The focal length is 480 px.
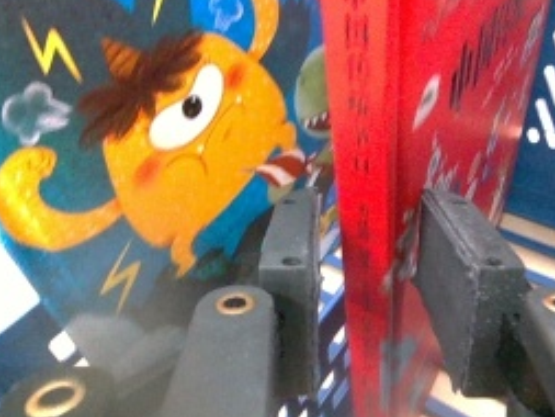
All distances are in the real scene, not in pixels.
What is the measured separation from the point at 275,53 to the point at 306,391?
5.65 inches

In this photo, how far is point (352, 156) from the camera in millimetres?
82

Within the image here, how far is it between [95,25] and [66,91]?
2.0 cm

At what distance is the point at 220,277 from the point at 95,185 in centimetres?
7.7

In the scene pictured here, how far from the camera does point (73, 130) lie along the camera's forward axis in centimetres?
14.5

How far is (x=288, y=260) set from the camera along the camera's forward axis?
7.8 centimetres

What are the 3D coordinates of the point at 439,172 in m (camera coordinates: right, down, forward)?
(0.040, -0.009, 0.113)

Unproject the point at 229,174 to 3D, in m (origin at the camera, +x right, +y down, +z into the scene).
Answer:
(-0.019, -0.014, 0.196)

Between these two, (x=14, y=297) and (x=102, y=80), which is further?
(x=14, y=297)

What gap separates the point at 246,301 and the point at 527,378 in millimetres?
42

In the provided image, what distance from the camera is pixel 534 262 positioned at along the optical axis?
0.256 metres

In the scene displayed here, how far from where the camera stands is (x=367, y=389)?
0.432 ft

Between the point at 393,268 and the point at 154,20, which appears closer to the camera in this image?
the point at 393,268

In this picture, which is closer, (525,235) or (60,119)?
(60,119)

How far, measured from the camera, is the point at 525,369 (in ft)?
0.218

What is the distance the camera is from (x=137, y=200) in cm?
17.0

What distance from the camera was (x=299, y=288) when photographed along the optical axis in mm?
75

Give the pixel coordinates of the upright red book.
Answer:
(435, 102)
